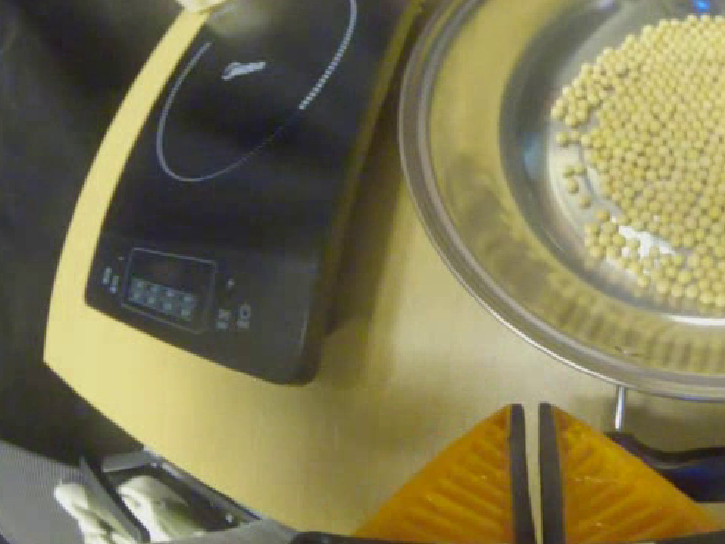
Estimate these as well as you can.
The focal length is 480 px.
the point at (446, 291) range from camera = 0.243 m
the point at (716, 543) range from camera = 0.052 m
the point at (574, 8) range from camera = 0.214 m
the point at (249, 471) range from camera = 0.287 m
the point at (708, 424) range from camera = 0.159 m
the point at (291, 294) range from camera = 0.239 m
